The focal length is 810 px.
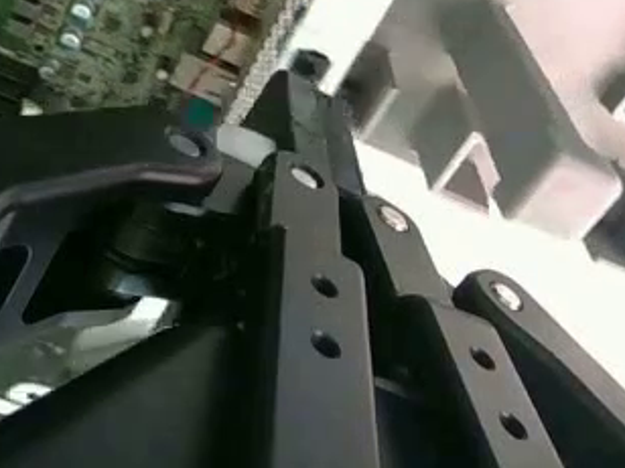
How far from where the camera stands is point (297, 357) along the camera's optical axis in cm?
8.0

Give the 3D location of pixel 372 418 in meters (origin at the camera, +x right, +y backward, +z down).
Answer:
(0.005, -0.078, 0.017)

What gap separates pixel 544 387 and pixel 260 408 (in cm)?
5.1

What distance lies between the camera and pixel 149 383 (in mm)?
79

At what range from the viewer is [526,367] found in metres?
0.11

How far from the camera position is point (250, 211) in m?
0.11

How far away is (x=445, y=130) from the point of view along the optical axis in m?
0.38

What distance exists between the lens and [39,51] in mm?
350

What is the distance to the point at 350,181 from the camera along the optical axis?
13.1cm

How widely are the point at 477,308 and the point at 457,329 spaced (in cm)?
2.1

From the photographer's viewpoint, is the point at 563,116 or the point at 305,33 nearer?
the point at 305,33

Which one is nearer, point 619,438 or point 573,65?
point 619,438

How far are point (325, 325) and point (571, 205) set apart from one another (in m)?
0.18

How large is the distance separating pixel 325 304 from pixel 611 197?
0.19 meters

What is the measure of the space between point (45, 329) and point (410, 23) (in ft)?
0.96

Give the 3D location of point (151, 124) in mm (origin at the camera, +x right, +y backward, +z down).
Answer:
(-22, -109, -15)

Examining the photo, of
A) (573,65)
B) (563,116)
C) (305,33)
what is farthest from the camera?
(573,65)

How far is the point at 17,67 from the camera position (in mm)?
353

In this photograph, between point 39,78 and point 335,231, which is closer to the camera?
point 335,231

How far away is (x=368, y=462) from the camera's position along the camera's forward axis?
0.237 ft

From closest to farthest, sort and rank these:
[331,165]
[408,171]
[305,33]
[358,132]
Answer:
[331,165] < [305,33] < [358,132] < [408,171]

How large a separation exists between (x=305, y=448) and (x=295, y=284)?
2.5 centimetres

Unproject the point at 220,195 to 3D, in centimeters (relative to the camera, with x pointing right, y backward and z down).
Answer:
(-1.3, -11.2, -0.5)
